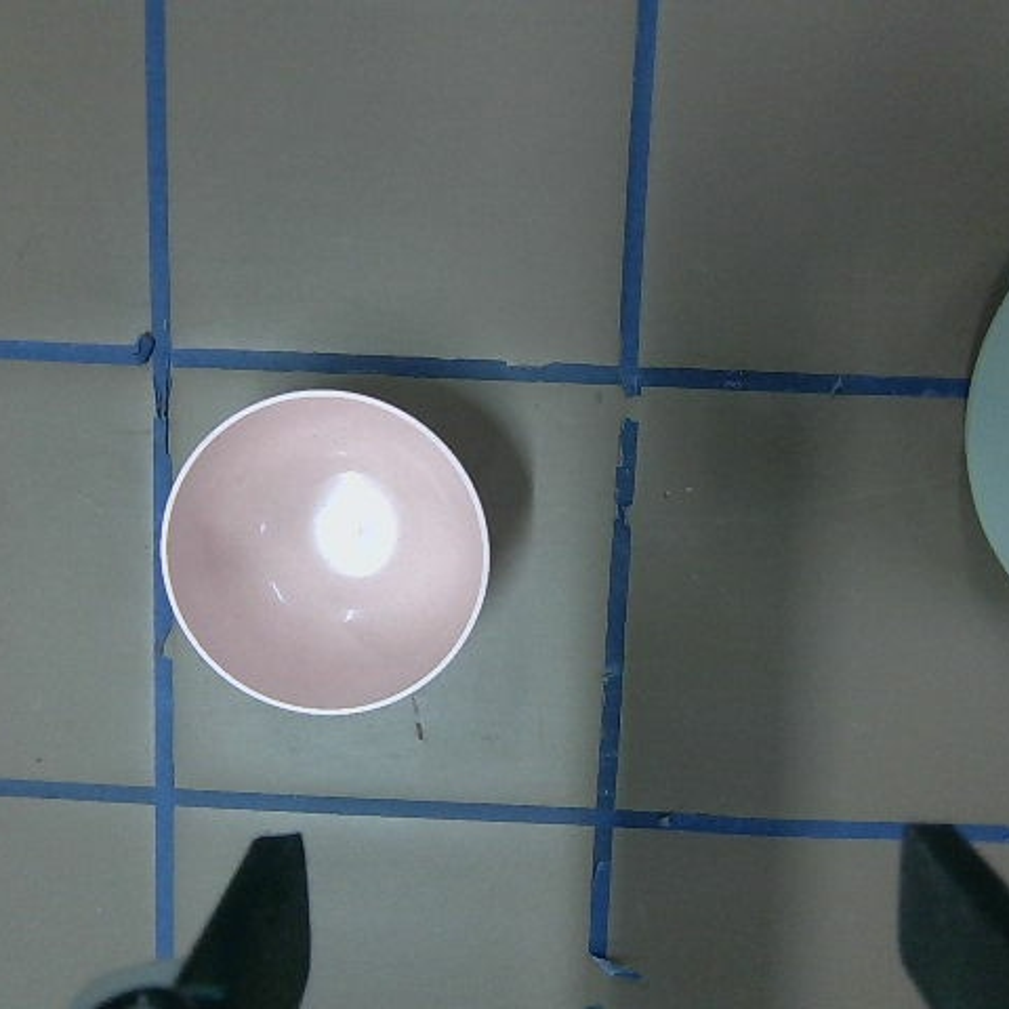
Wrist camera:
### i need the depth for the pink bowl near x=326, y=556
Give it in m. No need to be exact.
0.51

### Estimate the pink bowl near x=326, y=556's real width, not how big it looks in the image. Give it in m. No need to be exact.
0.15

